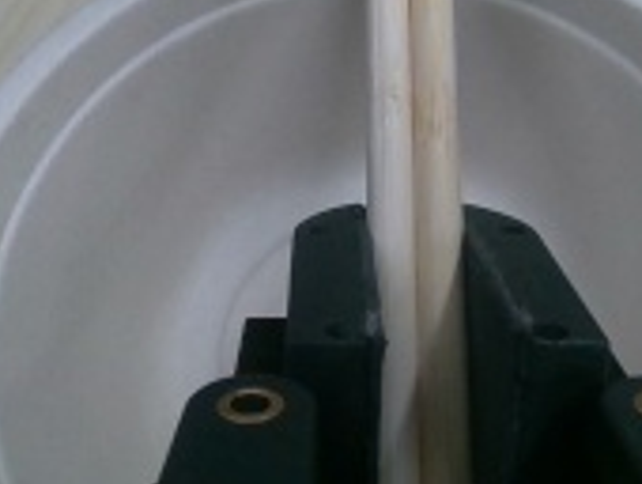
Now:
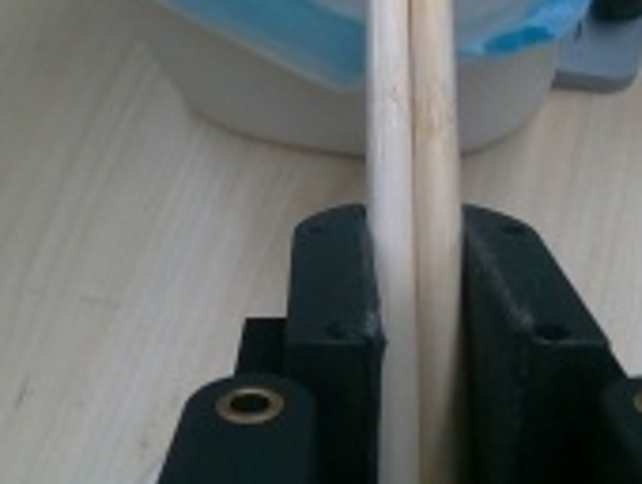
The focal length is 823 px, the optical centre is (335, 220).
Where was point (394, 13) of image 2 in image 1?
moved
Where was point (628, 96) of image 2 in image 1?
out of view
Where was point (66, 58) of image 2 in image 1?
out of view
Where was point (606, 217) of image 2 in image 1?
out of view
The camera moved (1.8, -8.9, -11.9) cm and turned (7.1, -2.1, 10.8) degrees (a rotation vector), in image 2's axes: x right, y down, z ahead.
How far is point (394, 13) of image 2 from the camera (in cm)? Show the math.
Match in image 1: it moved, so can't triangulate
Estimated depth ≈ 11.0 cm
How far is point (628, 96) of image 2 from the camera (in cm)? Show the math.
Match in image 1: out of view, so can't triangulate
Estimated depth ≈ 34.1 cm
